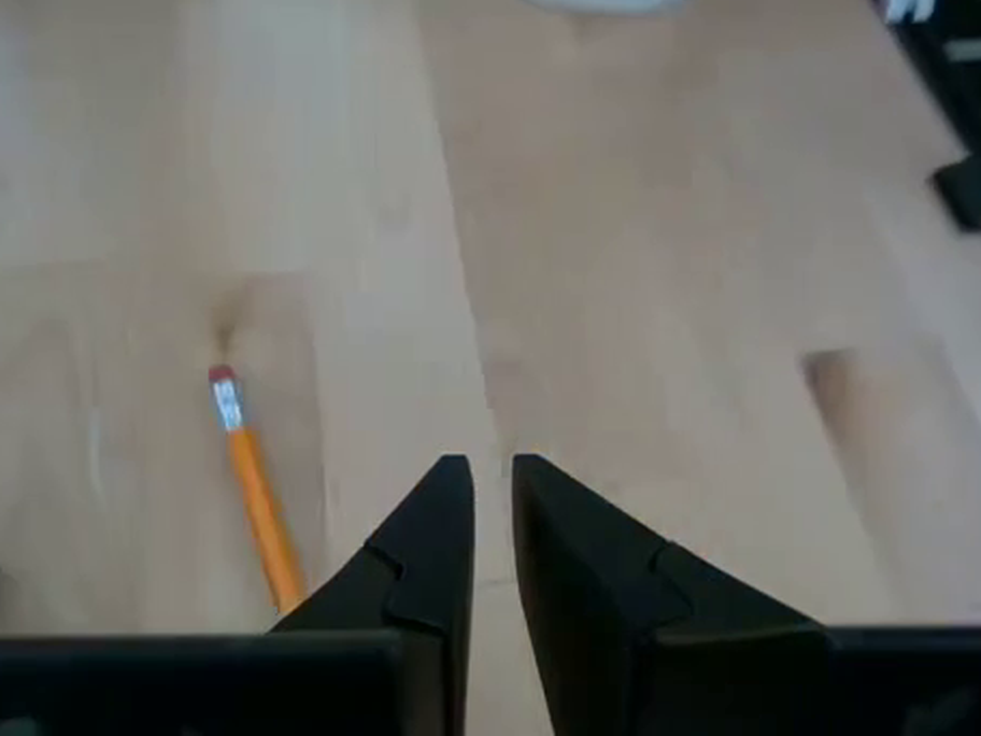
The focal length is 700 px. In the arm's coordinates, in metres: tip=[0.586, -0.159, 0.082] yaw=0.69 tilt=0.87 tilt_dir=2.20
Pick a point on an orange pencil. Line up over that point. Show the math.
Orange pencil: at (254, 489)
Spot straight below the gripper: (442, 580)
Gap right in the image ≈ -0.049 m
Gap up in the image ≈ 0.021 m
Image right, in the arm's axes = (cos(yaw), sin(yaw)) = (cos(0.69), sin(0.69)) = (0.771, 0.637)
Image up, in the arm's axes = (-sin(yaw), cos(yaw)) = (-0.637, 0.771)
Move = gap right × image right + gap up × image up = -0.049 × (0.771, 0.637) + 0.021 × (-0.637, 0.771) = (-0.051, -0.015) m
New position = tip + move = (0.586, -0.159) + (-0.051, -0.015) = (0.535, -0.174) m
Distance to move = √((-0.051)² + (-0.015)²) = 0.053 m
Already lined up (within 0.02 m)? 0.053 ≥ 0.02, so no
